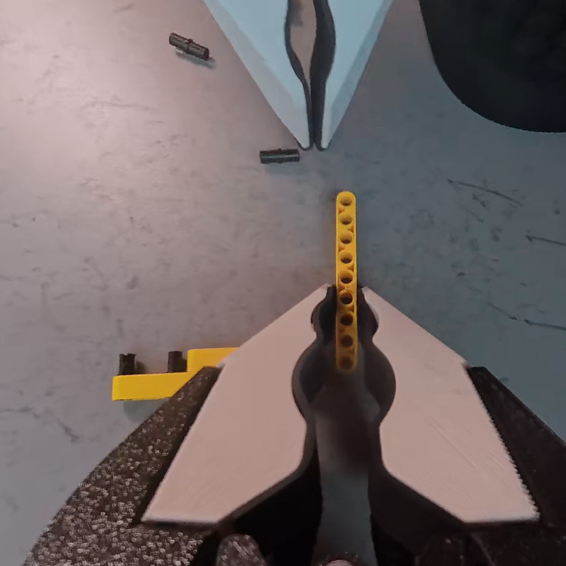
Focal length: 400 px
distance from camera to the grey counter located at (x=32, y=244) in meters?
0.169 metres
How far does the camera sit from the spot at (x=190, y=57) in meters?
0.197 metres
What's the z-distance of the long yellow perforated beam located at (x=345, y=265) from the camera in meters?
0.150 metres
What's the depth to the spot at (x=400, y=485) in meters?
0.062 metres
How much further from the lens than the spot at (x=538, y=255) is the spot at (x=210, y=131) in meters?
0.030 metres
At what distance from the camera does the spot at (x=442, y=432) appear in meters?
0.072 metres
